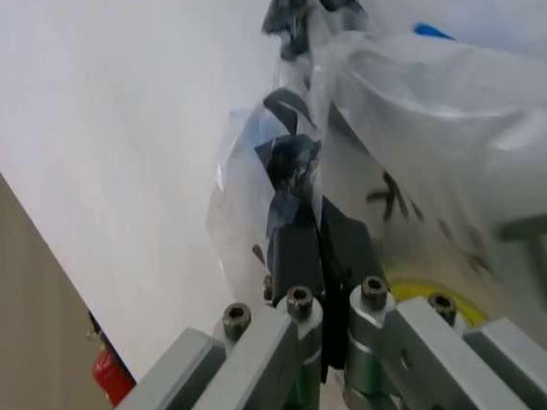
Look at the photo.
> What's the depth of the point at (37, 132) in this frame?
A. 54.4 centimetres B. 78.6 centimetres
A
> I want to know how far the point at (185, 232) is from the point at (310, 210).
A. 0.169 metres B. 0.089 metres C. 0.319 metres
C
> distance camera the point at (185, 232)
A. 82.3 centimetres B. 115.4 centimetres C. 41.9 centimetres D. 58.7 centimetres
C
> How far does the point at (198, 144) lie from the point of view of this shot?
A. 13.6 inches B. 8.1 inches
A
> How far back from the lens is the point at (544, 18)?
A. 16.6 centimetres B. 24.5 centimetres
A
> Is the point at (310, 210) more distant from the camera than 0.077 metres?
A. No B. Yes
B
